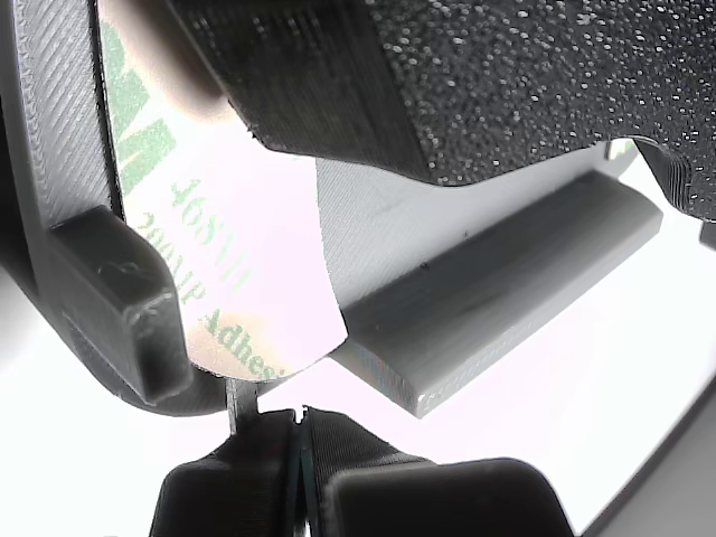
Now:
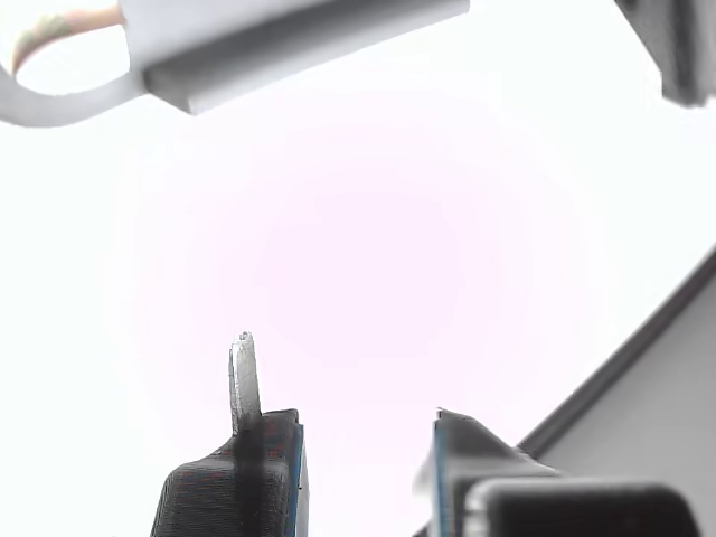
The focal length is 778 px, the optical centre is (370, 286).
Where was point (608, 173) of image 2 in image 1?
[650, 323]
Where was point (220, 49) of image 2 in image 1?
[431, 292]
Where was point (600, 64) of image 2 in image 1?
[664, 216]
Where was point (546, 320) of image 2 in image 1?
[577, 470]
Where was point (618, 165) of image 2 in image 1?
[659, 312]
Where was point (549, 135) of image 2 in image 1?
[614, 296]
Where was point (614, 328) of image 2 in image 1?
[627, 464]
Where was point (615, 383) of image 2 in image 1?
[618, 512]
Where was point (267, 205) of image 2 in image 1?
[366, 406]
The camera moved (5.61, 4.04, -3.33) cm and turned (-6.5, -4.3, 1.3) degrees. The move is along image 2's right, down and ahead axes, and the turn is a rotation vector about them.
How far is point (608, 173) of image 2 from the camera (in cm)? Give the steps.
In image 1: (650, 323)
Lens distortion: too large to triangulate
Estimated depth ≈ 47.4 cm
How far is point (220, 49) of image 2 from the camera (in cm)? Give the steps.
In image 1: (431, 292)
Lens distortion: too large to triangulate
Estimated depth ≈ 17.0 cm
